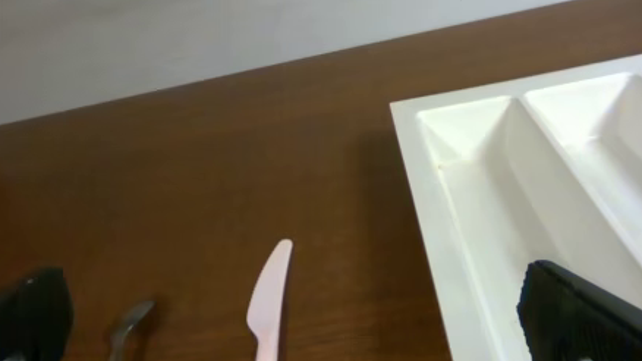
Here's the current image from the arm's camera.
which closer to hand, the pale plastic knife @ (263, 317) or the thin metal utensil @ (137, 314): The pale plastic knife.
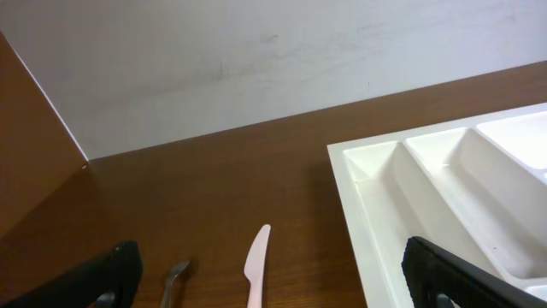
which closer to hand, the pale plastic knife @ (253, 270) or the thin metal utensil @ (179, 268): The pale plastic knife.
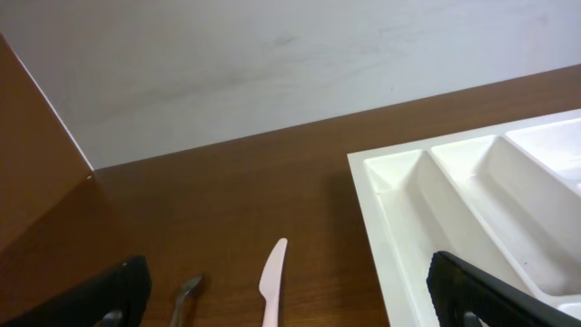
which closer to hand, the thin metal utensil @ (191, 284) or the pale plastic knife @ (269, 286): The pale plastic knife.
